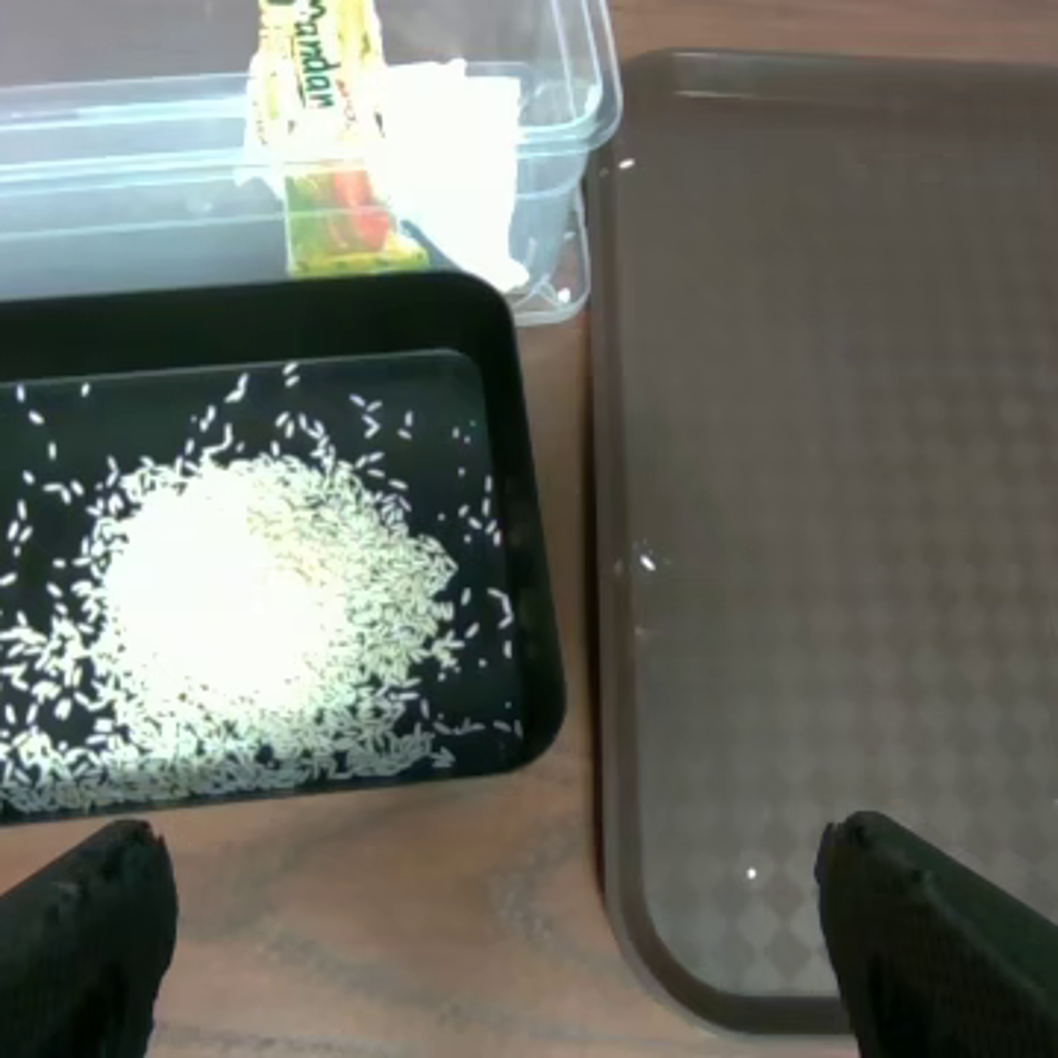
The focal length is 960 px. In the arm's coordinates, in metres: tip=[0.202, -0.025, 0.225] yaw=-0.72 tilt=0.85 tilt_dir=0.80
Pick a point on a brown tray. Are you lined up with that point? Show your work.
Brown tray: at (1000, 606)
Going straight down, the gripper lands at: (443, 911)
Error right in the picture ≈ 0.203 m
Error up in the picture ≈ 0.106 m
Picture right, in the arm's axes = (cos(yaw), sin(yaw)) = (cos(-0.72), sin(-0.72)) = (0.752, -0.659)
Picture up, in the arm's axes = (-sin(yaw), cos(yaw)) = (0.659, 0.752)
Move = error right × picture right + error up × picture up = 0.203 × (0.752, -0.659) + 0.106 × (0.659, 0.752) = (0.223, -0.054) m
Target = tip + move = (0.202, -0.025) + (0.223, -0.054) = (0.425, -0.079) m
Length of the move = √(0.223² + (-0.054)²) = 0.229 m
Lined up (within 0.02 m)? 0.229 ≥ 0.02, so no
